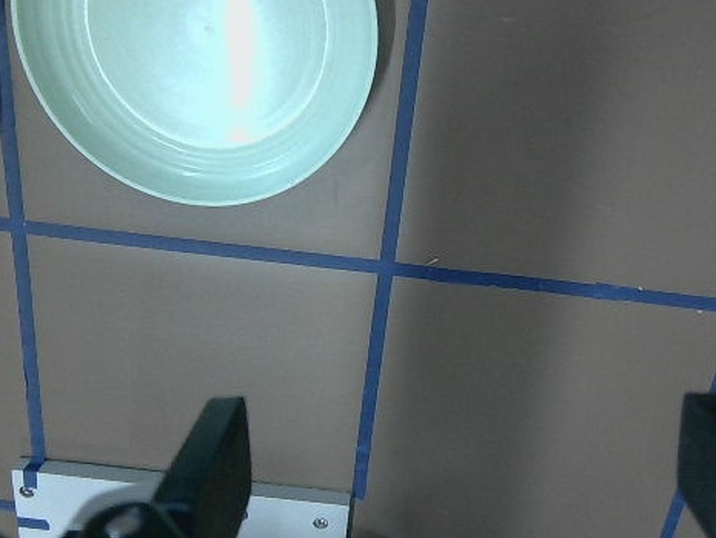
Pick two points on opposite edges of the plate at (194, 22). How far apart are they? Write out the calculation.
Actual span ≈ 19.6 cm
Opposite edges: (16, 36), (376, 36)
Span in the image = 376 − 16 = 360 px
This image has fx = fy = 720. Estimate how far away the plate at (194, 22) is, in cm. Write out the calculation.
Depth = focal length × actual span ÷ span in the image = 720 × 19.6 ÷ 360 = 39.2 cm
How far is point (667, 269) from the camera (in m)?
0.462
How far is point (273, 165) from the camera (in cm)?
42.3
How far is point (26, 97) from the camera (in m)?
0.428
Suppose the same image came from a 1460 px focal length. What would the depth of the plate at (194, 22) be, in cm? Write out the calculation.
Depth = focal length × actual span ÷ span in the image = 1460 × 19.6 ÷ 360 = 79.5 cm
